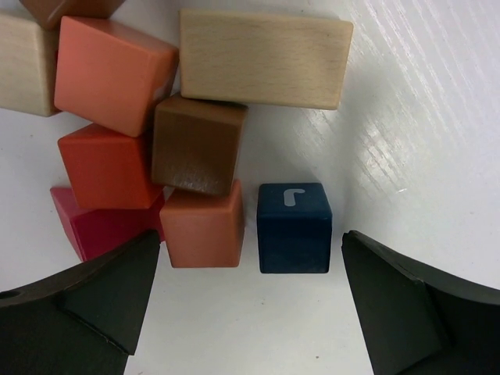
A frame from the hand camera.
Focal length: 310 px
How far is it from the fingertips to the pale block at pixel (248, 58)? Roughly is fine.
Looks like 8 centimetres.
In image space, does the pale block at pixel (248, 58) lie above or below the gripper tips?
The pale block at pixel (248, 58) appears above the gripper tips in the 2D image.
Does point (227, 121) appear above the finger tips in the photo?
Yes.
